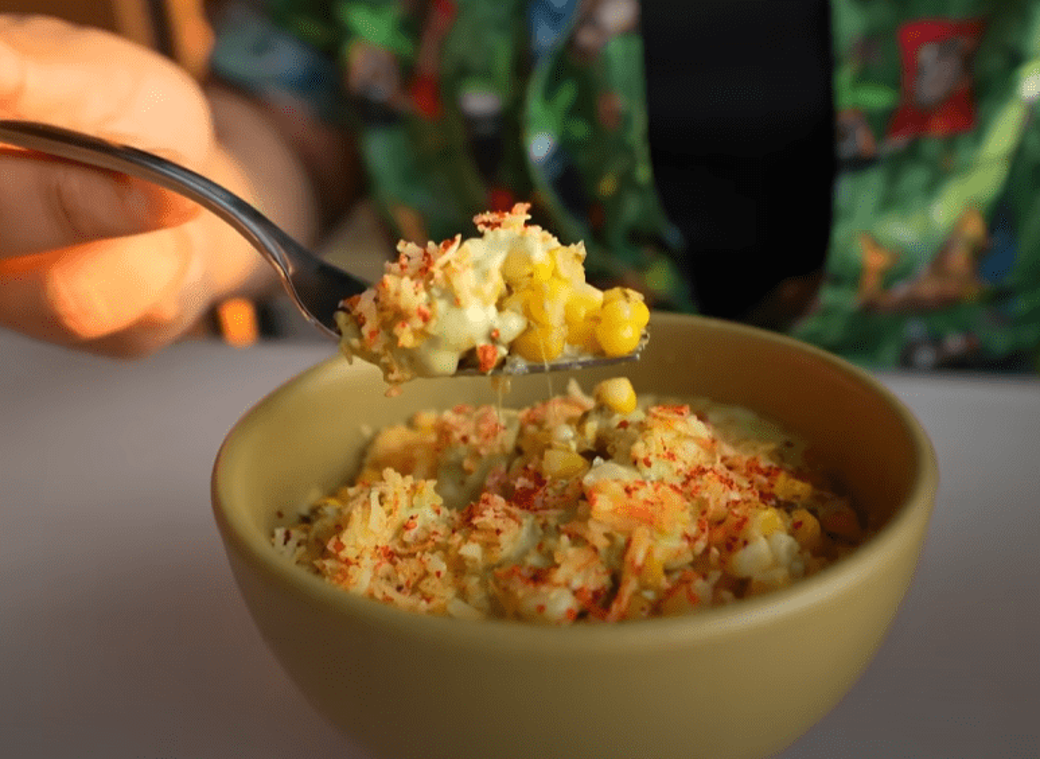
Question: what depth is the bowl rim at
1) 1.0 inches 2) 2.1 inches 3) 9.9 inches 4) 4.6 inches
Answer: 3

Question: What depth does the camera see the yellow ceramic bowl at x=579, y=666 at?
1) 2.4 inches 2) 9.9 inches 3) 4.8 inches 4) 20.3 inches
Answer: 2

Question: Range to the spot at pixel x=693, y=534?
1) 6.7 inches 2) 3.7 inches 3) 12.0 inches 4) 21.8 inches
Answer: 3

